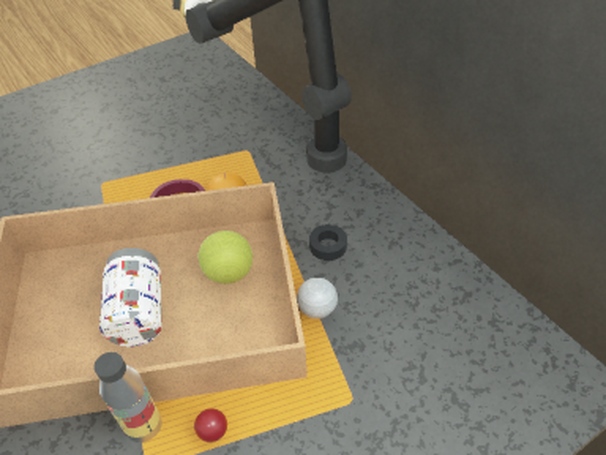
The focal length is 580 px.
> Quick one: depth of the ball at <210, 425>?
I'd say 66.2 cm.
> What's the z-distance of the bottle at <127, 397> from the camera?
Close to 61.7 cm.
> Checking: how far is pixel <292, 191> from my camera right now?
99.3 cm from the camera.
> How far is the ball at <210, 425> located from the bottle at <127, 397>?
Somewhere around 10.5 cm.
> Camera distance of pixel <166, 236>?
The depth is 92.6 cm.
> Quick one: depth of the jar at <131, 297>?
Estimated at 74.7 cm.
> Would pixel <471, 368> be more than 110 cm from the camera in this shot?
no
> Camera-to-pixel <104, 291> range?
Somewhere near 76.9 cm.
